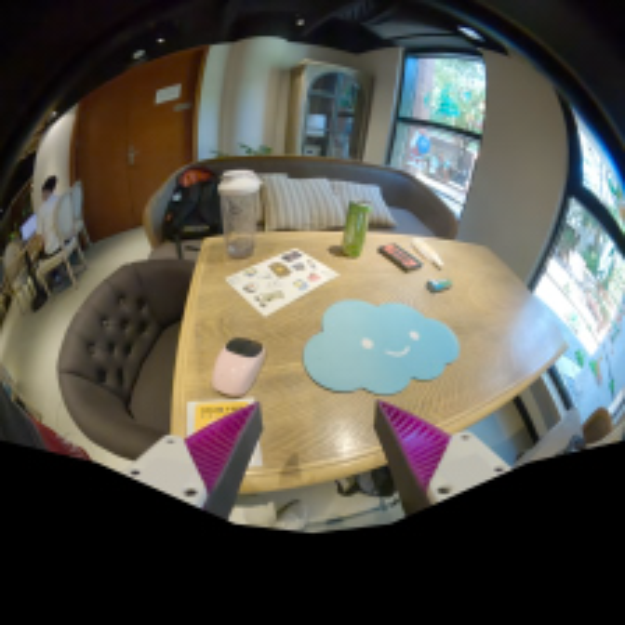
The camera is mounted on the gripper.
Tell me the distance from the camera to the sofa at pixel (305,168). Answer in cm. Digits only.
Answer: 144.5
Tell me the distance from the camera to the wooden table at pixel (475,313). Answer in cm. Digits only.
Answer: 51.4
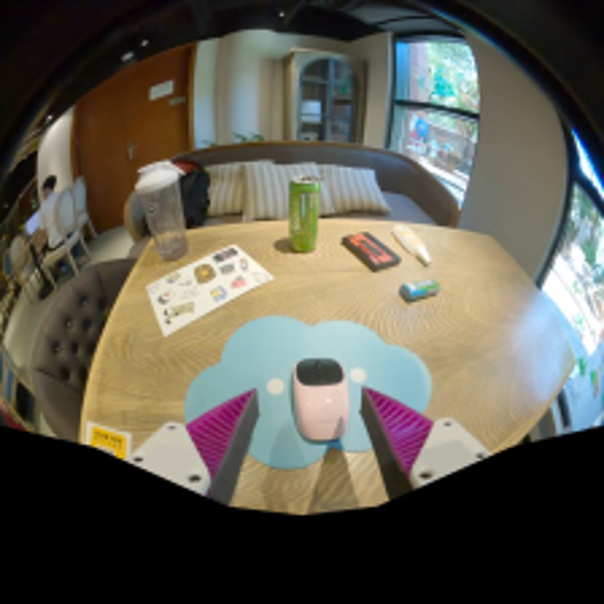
Tell me the distance from the camera to the light-blue cloud-shaped mouse mat at pixel (270,362). Answer in cm. Digits only.
Answer: 29.7
Tell me the distance from the camera to the green can at pixel (306,214). Answer in cm. Digits only.
Answer: 42.0
